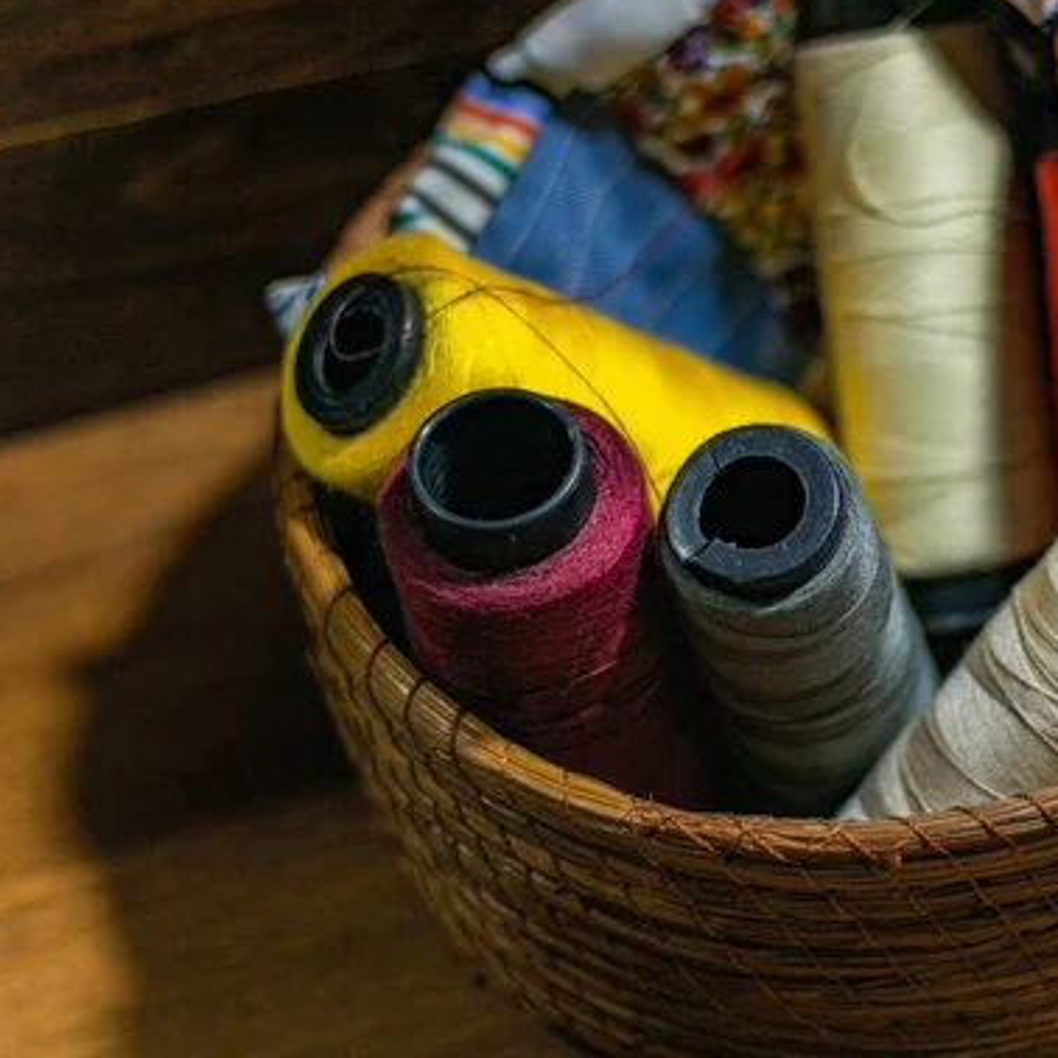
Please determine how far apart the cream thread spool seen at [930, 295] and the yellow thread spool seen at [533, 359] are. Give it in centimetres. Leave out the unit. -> 8.4
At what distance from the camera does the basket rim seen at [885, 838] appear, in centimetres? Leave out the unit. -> 45.1
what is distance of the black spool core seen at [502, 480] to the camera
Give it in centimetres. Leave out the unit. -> 47.0
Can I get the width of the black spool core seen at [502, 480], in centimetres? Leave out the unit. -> 3.0
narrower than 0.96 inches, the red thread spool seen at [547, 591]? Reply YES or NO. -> NO.
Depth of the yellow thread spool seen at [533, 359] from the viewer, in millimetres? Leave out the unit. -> 499
